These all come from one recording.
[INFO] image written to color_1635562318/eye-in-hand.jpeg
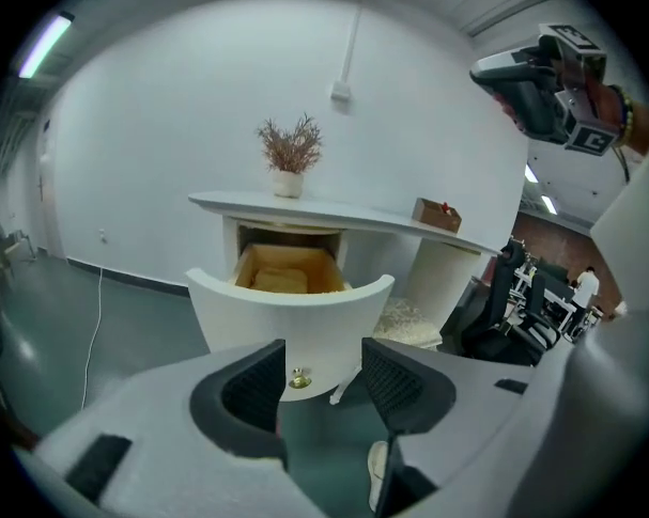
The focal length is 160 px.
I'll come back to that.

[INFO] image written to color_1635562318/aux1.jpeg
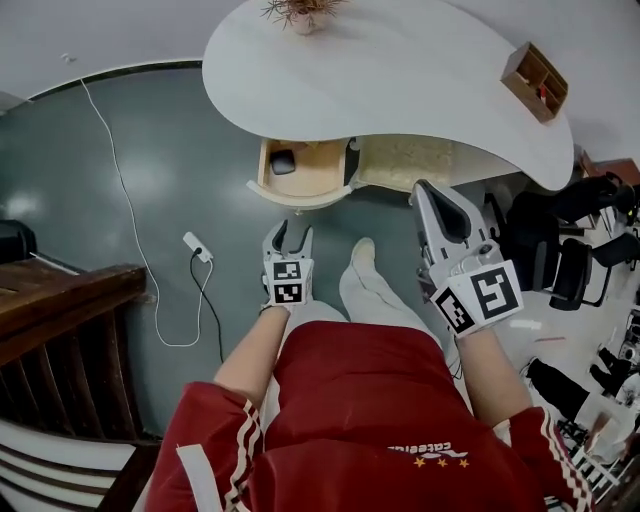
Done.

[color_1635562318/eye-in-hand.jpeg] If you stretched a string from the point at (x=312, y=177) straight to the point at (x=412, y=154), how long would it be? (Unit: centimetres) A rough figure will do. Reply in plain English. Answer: The real-world distance between the point at (x=312, y=177) and the point at (x=412, y=154) is approximately 61 cm.
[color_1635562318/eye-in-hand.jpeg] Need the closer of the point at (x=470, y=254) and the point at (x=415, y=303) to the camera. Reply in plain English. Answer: The nearer to the camera, of the point at (x=470, y=254) and the point at (x=415, y=303), is the point at (x=470, y=254).
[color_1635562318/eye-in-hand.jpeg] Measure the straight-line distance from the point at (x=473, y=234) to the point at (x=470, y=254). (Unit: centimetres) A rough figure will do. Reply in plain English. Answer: The estimated distance from the point at (x=470, y=254) to the point at (x=473, y=234) is 87 cm.
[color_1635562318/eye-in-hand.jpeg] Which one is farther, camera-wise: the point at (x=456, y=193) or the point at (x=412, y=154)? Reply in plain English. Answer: Comparing the point at (x=456, y=193) with the point at (x=412, y=154), the object at greater depth is the point at (x=456, y=193).
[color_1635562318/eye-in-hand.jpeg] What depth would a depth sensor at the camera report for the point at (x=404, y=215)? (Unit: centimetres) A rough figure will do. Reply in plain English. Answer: The camera is separated from the point at (x=404, y=215) by 93 cm.
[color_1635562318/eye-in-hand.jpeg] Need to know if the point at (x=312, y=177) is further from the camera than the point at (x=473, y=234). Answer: no
